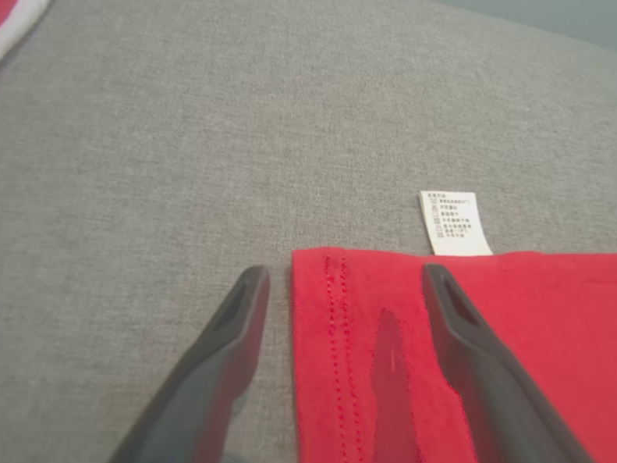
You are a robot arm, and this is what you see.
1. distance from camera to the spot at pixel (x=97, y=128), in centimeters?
Estimated at 16.1 centimeters.
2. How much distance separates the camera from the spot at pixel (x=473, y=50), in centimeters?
Somewhere near 24.4 centimeters.
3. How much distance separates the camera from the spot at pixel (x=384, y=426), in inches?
Around 4.3 inches.
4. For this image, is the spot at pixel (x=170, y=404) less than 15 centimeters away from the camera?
Yes.
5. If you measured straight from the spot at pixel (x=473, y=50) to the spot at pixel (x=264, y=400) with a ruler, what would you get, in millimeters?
About 245 millimeters, straight-line.
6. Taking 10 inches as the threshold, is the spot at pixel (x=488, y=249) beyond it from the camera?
No.
